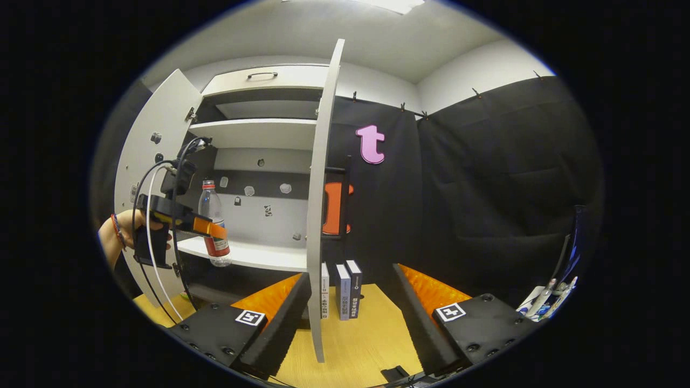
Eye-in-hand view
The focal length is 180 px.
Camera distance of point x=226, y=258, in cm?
Around 31 centimetres.
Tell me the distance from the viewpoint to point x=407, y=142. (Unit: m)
Around 1.04 metres.
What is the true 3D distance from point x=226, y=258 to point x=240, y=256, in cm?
Around 12 centimetres.
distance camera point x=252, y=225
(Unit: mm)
Around 667 millimetres.
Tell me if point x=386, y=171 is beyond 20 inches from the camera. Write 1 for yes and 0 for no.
1
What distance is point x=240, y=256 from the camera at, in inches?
Around 17 inches.
